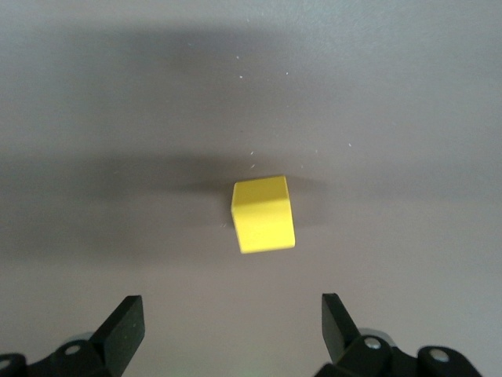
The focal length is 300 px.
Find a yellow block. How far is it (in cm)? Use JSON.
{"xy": [262, 215], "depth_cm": 26.6}
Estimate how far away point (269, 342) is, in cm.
42.2
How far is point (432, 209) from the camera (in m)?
0.319
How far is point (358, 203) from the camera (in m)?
0.319
